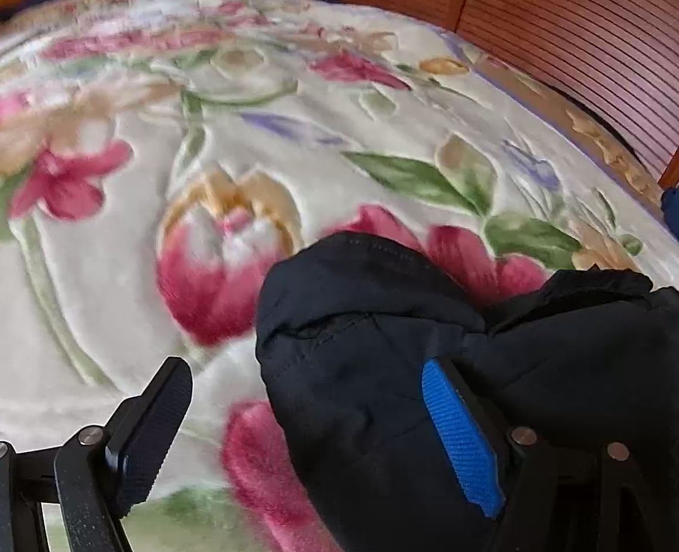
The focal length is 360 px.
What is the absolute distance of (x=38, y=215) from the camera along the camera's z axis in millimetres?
160

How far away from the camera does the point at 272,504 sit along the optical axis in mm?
106

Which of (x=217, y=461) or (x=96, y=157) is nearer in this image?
(x=217, y=461)

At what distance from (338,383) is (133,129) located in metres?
0.250

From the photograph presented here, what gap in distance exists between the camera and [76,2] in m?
0.625

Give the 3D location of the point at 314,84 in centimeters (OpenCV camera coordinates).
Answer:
(-2.4, -21.0, 35.7)

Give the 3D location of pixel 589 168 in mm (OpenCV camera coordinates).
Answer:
(342, -141, 385)

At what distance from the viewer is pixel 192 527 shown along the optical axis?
0.093 meters

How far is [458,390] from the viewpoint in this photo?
0.096 metres

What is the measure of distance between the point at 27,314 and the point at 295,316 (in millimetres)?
129

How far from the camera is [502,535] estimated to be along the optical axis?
47 mm

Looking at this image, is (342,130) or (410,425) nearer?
(410,425)

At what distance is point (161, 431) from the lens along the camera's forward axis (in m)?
0.083

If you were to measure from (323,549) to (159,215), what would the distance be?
18.2cm

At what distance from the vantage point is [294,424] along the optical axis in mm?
124

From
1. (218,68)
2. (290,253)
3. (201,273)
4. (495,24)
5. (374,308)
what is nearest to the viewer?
(374,308)

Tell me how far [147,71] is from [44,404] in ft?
1.236
